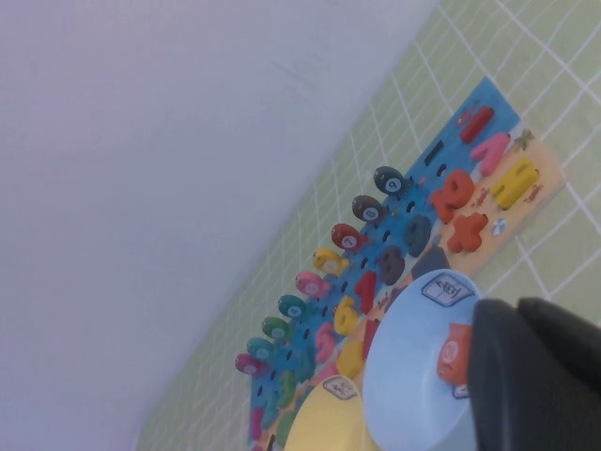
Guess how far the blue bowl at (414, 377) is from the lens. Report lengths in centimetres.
That's 40.0 cm.
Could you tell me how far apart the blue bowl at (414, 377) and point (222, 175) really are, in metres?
0.476 m
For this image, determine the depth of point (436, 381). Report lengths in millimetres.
About 389 mm.
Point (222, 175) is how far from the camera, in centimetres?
It's about 79.9 cm away.
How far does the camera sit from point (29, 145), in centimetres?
It's roughly 76.2 cm from the lens.
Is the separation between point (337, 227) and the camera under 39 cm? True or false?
False.
